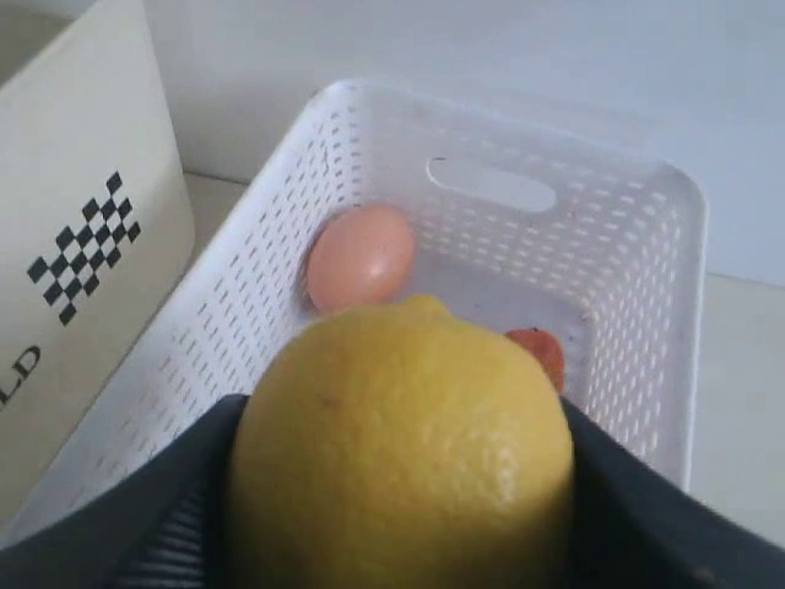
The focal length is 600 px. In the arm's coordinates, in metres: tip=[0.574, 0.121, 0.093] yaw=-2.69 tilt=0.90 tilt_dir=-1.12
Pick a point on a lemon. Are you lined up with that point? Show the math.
Lemon: pixel (405, 417)
Where the gripper would land if lowered straight down: (397, 441)
Gap right in the image: about 0.000 m
Gap up in the image: about -0.008 m (as if seen from straight overhead; perspective puts the point's pixel above the landing spot)
Image right, in the arm's axes = (cos(yaw), sin(yaw)) = (cos(-2.69), sin(-2.69)) = (-0.900, -0.436)
Image up, in the arm's axes = (-sin(yaw), cos(yaw)) = (0.436, -0.900)
Move = gap right * image right + gap up * image up = 0.000 * (-0.900, -0.436) + (-0.008) * (0.436, -0.900) = (-0.003, 0.007) m
New position = tip + move = (0.574, 0.121) + (-0.003, 0.007) = (0.571, 0.128) m
Distance to move = sqrt((-0.003)^2 + 0.007^2) = 0.008 m
Lined up (within 0.02 m)? 0.008 < 0.02, so yes
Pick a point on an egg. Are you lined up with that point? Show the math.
Egg: pixel (359, 254)
Where the gripper would land if lowered straight down: (397, 441)
Gap right in the image: about -0.011 m
Gap up in the image: about 0.103 m
Image right, in the arm's axes = (cos(yaw), sin(yaw)) = (cos(-2.69), sin(-2.69)) = (-0.900, -0.436)
Image up, in the arm's axes = (-sin(yaw), cos(yaw)) = (0.436, -0.900)
Move = gap right * image right + gap up * image up = -0.011 * (-0.900, -0.436) + 0.103 * (0.436, -0.900) = (0.055, -0.088) m
New position = tip + move = (0.574, 0.121) + (0.055, -0.088) = (0.629, 0.033) m
Distance to move = sqrt(0.055^2 + (-0.088)^2) = 0.104 m
Lined up (within 0.02 m)? 0.104 >= 0.02, so no
